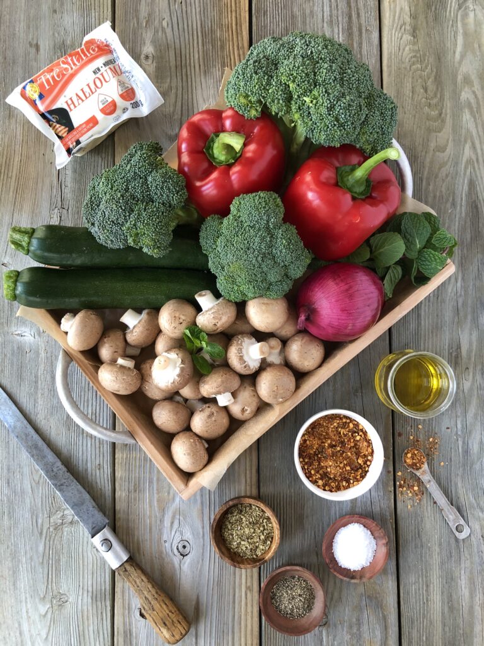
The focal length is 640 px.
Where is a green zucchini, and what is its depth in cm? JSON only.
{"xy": [104, 286], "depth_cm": 54.8}
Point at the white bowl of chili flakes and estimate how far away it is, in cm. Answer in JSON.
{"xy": [338, 455], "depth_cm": 57.6}
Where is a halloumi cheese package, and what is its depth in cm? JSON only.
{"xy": [86, 95], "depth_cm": 58.1}
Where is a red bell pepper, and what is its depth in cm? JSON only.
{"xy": [341, 199], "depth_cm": 51.1}
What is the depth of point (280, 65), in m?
0.494
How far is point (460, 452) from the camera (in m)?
0.604
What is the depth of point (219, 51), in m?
0.624
